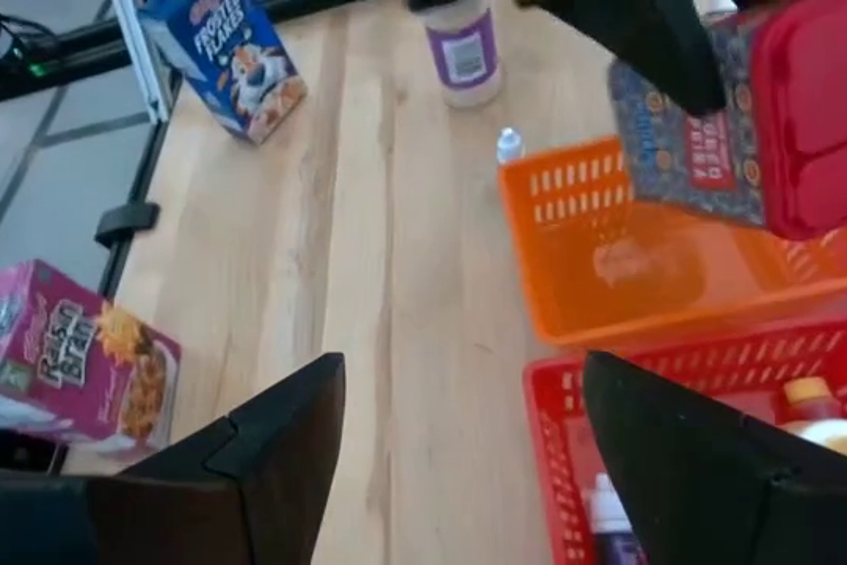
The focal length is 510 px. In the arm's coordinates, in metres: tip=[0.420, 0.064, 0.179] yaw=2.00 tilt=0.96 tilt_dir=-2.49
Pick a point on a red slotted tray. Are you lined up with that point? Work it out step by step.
Red slotted tray: pixel (744, 364)
Spot straight below the gripper: (544, 507)
Error right in the picture ≈ 0.099 m
Error up in the picture ≈ 0.050 m
Picture right, in the arm's axes = (cos(yaw), sin(yaw)) = (cos(2.00), sin(2.00)) = (-0.416, 0.909)
Picture up, in the arm's axes = (-sin(yaw), cos(yaw)) = (-0.909, -0.416)
Move = error right × picture right + error up × picture up = 0.099 × (-0.416, 0.909) + 0.050 × (-0.909, -0.416) = (-0.087, 0.069) m
New position = tip + move = (0.420, 0.064) + (-0.087, 0.069) = (0.333, 0.133) m
Length of the move = √((-0.087)² + 0.069²) = 0.111 m
Lined up (within 0.02 m)? 0.111 ≥ 0.02, so no
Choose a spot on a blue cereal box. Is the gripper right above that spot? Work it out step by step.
Blue cereal box: pixel (231, 65)
Spot straight below the gripper: (544, 507)
Error right in the picture ≈ -0.186 m
Error up in the picture ≈ 0.310 m
Picture right, in the arm's axes = (cos(yaw), sin(yaw)) = (cos(2.00), sin(2.00)) = (-0.416, 0.909)
Picture up, in the arm's axes = (-sin(yaw), cos(yaw)) = (-0.909, -0.416)
Move = error right × picture right + error up × picture up = -0.186 × (-0.416, 0.909) + 0.310 × (-0.909, -0.416) = (-0.204, -0.298) m
New position = tip + move = (0.420, 0.064) + (-0.204, -0.298) = (0.216, -0.234) m
Length of the move = √((-0.204)² + (-0.298)²) = 0.361 m
Lined up (within 0.02 m)? 0.361 ≥ 0.02, so no
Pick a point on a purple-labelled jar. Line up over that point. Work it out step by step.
Purple-labelled jar: pixel (461, 46)
Spot straight below the gripper: (544, 507)
Error right in the picture ≈ -0.011 m
Error up in the picture ≈ 0.281 m
Picture right, in the arm's axes = (cos(yaw), sin(yaw)) = (cos(2.00), sin(2.00)) = (-0.416, 0.909)
Picture up, in the arm's axes = (-sin(yaw), cos(yaw)) = (-0.909, -0.416)
Move = error right × picture right + error up × picture up = -0.011 × (-0.416, 0.909) + 0.281 × (-0.909, -0.416) = (-0.251, -0.127) m
New position = tip + move = (0.420, 0.064) + (-0.251, -0.127) = (0.169, -0.063) m
Length of the move = √((-0.251)² + (-0.127)²) = 0.281 m
Lined up before the move (within 0.02 m)? 0.281 ≥ 0.02, so no
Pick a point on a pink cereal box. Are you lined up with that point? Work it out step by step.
Pink cereal box: pixel (50, 353)
Spot straight below the gripper: (544, 507)
Error right in the picture ≈ -0.226 m
Error up in the picture ≈ 0.065 m
Picture right, in the arm's axes = (cos(yaw), sin(yaw)) = (cos(2.00), sin(2.00)) = (-0.416, 0.909)
Picture up, in the arm's axes = (-sin(yaw), cos(yaw)) = (-0.909, -0.416)
Move = error right × picture right + error up × picture up = -0.226 × (-0.416, 0.909) + 0.065 × (-0.909, -0.416) = (0.035, -0.232) m
New position = tip + move = (0.420, 0.064) + (0.035, -0.232) = (0.455, -0.168) m
Length of the move = √(0.035² + (-0.232)²) = 0.235 m
Lined up (within 0.02 m)? 0.235 ≥ 0.02, so no
